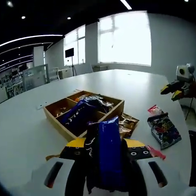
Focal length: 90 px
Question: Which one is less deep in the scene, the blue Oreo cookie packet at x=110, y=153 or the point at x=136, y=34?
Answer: blue Oreo cookie packet at x=110, y=153

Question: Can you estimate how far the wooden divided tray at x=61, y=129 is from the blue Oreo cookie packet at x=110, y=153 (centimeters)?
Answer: 14.8

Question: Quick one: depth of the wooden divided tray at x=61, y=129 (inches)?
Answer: 7.2

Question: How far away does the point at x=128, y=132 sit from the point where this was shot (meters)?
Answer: 0.190

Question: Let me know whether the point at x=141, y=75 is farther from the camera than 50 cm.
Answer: yep

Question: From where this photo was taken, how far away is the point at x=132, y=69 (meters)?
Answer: 2.167

